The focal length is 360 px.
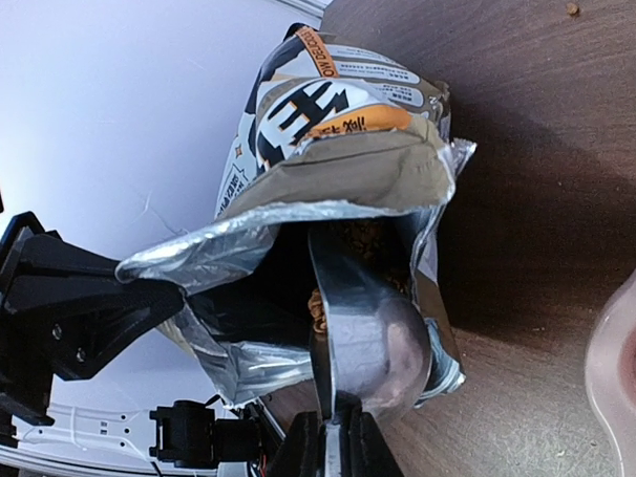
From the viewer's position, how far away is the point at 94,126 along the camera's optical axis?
0.507 metres

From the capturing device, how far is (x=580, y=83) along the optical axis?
0.155 metres

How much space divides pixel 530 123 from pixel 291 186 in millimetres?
172

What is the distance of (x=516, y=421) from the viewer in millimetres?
157

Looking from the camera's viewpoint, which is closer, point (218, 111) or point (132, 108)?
point (132, 108)

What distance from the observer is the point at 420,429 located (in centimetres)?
21.8

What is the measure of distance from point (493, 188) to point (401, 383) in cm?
16.3

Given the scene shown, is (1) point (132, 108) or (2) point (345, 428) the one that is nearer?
(2) point (345, 428)

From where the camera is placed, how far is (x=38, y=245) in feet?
0.434

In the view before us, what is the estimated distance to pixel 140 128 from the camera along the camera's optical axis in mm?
543

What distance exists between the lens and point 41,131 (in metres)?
0.463

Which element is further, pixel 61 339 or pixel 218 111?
pixel 218 111

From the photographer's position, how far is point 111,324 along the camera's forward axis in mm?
152

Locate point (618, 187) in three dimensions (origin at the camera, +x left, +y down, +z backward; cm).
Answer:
(-15.0, -2.6, -13.2)

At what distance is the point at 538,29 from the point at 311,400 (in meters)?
0.400

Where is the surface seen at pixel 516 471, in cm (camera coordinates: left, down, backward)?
(-10.8, 12.9, -14.5)

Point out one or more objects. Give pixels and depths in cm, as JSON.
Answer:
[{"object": "scoop", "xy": [372, 344], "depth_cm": 9.4}]

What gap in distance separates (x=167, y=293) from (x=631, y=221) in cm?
22.1
